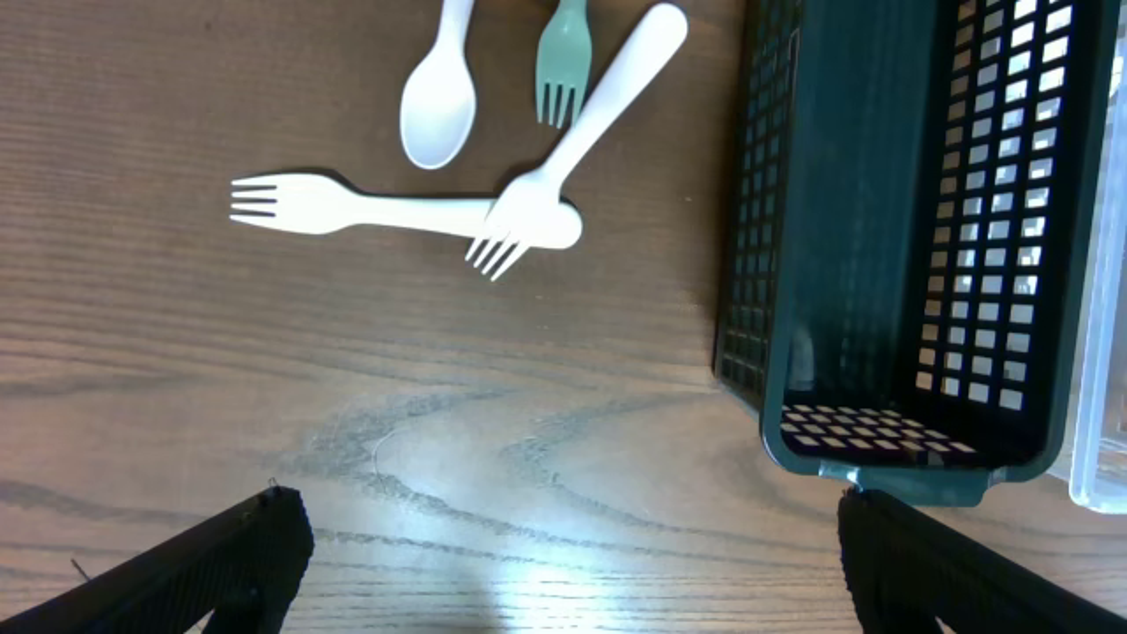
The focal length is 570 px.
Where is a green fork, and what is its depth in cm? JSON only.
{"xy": [566, 37], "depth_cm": 26.8}
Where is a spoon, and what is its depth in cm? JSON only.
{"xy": [441, 97], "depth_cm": 25.9}
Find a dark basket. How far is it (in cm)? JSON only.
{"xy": [921, 117], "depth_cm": 29.9}
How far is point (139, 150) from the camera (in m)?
0.252
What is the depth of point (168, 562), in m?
0.066
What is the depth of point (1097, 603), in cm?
33.9
